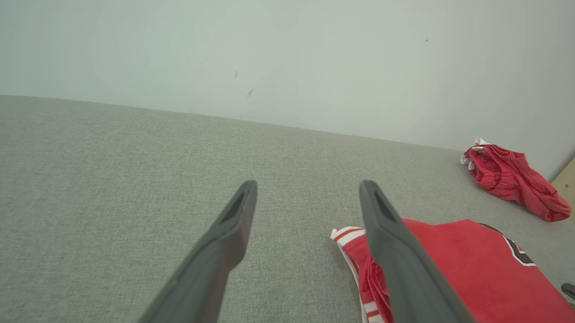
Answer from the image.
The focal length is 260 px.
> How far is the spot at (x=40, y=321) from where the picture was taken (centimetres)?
15.4 centimetres
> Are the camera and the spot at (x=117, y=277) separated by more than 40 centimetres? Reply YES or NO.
NO
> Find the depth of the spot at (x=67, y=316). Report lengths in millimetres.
159 millimetres
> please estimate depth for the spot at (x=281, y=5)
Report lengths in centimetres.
48.8 centimetres
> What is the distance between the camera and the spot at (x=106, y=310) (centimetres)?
16.7 centimetres
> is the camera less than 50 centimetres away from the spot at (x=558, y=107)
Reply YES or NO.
NO
